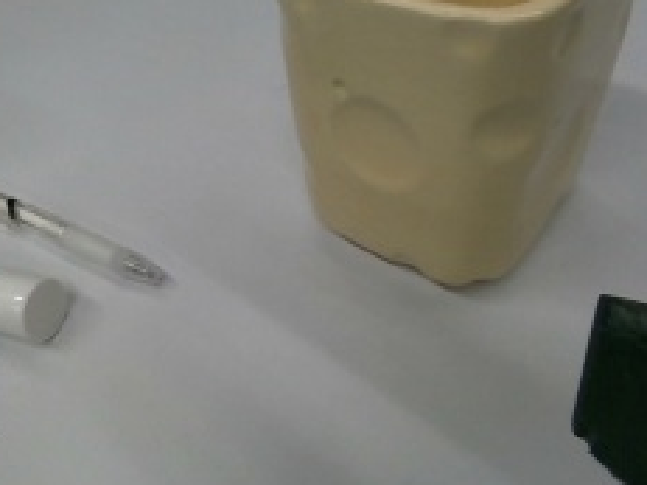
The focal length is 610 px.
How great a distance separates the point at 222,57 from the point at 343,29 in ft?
0.61

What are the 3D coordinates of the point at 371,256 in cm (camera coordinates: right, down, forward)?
(1.7, 0.6, 24.0)

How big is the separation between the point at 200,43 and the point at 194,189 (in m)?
0.12

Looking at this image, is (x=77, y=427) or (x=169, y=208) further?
(x=169, y=208)

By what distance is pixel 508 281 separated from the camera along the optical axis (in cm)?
22.7

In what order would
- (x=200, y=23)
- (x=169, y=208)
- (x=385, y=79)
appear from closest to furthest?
(x=385, y=79) → (x=169, y=208) → (x=200, y=23)

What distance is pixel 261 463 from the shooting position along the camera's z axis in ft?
0.63

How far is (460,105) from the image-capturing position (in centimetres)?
16.1

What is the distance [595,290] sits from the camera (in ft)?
0.72

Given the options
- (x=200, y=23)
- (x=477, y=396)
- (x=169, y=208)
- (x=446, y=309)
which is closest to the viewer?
(x=477, y=396)

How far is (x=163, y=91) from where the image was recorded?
0.32 meters

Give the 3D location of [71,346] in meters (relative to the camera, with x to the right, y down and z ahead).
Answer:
(-0.100, 0.041, 0.229)

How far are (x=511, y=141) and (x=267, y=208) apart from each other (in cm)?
11.7

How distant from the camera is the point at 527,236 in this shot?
0.22m

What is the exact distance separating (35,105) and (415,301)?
247 millimetres

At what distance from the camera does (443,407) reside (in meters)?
0.20

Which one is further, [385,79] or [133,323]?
[133,323]

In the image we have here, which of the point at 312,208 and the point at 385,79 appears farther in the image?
the point at 312,208

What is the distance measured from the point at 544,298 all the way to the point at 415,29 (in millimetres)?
111

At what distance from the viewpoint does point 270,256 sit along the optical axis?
245 millimetres

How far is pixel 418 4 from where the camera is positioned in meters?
0.15

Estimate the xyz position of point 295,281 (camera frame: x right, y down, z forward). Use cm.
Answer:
(-1.1, 1.5, 23.6)

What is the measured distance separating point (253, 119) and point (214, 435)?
159 millimetres
